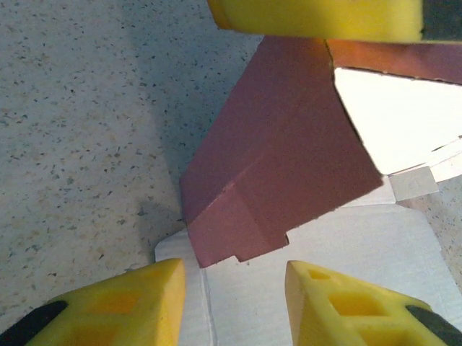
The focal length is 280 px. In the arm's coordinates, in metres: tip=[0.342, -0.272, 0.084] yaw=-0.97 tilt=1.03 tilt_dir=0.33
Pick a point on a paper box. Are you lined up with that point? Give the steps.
Paper box: at (281, 159)
Where the gripper would land if lowered vertically: (181, 294)
Offset right in the image ≈ -0.001 m
Offset up in the image ≈ 0.026 m
Image right, in the arm's axes = (cos(yaw), sin(yaw)) = (cos(-0.97), sin(-0.97)) = (0.565, -0.825)
Image up, in the arm's axes = (-sin(yaw), cos(yaw)) = (0.825, 0.565)
Move = offset right × image right + offset up × image up = -0.001 × (0.565, -0.825) + 0.026 × (0.825, 0.565) = (0.021, 0.016) m
Target = tip + move = (0.342, -0.272) + (0.021, 0.016) = (0.363, -0.256) m
Length of the move = √(0.021² + 0.016²) = 0.026 m
Lined up (within 0.02 m)? 0.026 ≥ 0.02, so no
